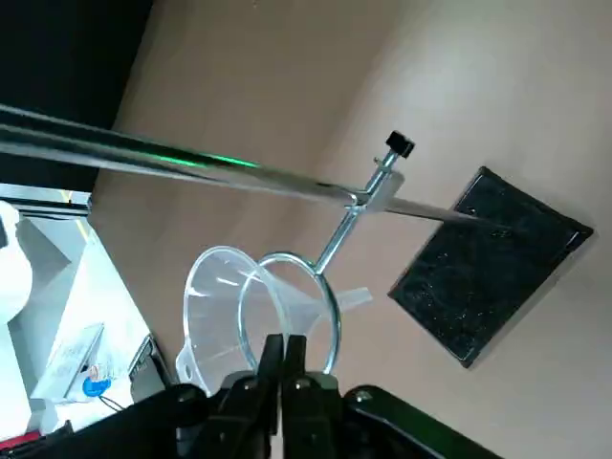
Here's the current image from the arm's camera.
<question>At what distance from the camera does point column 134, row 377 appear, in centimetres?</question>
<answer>Roughly 91.9cm</answer>
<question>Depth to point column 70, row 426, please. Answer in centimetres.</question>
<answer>Roughly 124.2cm</answer>
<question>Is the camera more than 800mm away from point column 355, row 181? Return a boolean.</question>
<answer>False</answer>
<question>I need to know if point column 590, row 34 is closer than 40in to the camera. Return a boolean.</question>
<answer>True</answer>
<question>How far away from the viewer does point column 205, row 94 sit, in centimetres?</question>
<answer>Roughly 82.8cm</answer>
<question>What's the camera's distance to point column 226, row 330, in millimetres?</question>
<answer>Roughly 235mm</answer>
